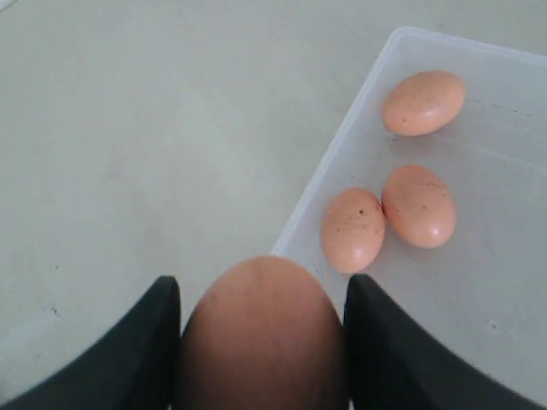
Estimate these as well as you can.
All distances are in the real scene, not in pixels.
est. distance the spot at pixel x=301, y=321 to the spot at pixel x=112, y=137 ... 38.4 cm
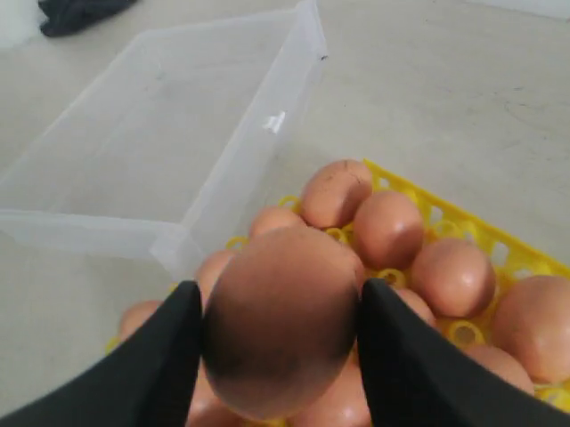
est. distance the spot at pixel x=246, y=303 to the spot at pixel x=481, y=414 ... 5.8 cm
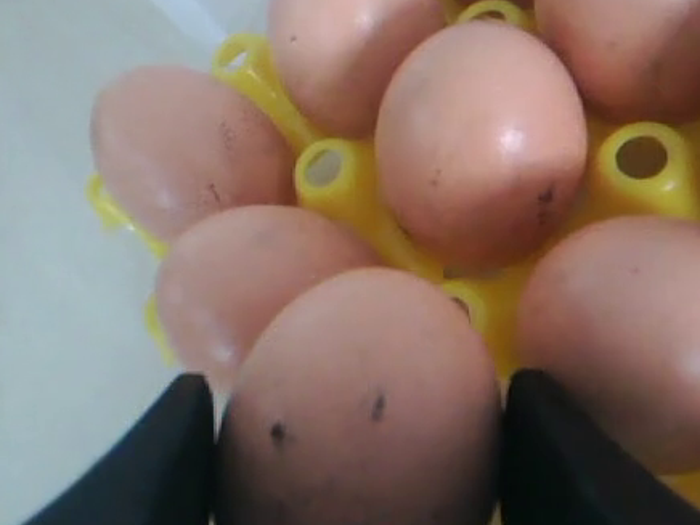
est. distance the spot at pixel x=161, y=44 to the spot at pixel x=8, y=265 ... 9.7 cm
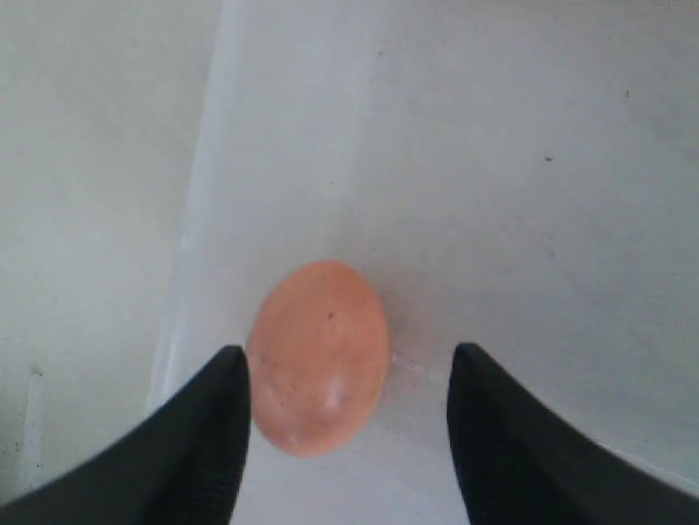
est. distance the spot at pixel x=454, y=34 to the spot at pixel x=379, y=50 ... 2.7 cm
